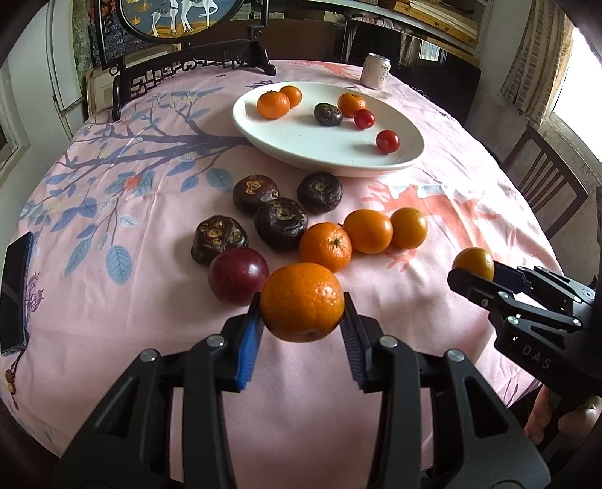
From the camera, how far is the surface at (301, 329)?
0.093 meters
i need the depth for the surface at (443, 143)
0.328 meters
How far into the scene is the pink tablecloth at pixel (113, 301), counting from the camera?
0.133 meters
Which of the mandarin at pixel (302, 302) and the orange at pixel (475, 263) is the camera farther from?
The orange
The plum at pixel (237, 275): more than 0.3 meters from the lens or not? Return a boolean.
False
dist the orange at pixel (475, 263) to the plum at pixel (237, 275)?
0.162 meters
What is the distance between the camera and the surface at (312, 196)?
0.194 meters
